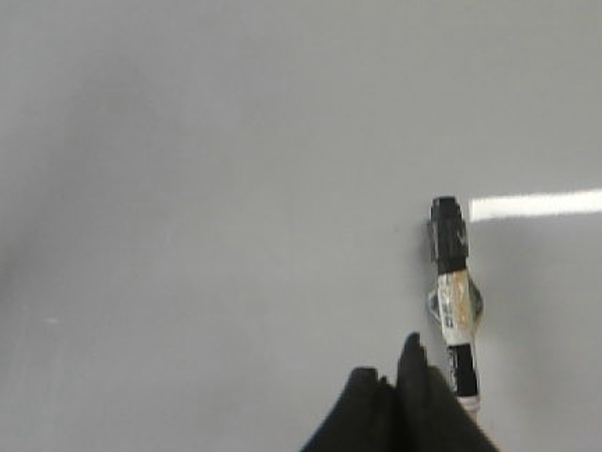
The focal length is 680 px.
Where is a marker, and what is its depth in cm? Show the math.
Position in the image: (455, 299)
Endpoints: (430, 307), (481, 307)
Size in the image = 481 - 430 = 51 px
Real size ≈ 2.8 cm
Depth = focal length * real size / size in the image = 680 * 2.8 / 51 = 37.3 cm
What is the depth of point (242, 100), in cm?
38.2
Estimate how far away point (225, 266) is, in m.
0.383
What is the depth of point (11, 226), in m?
0.388
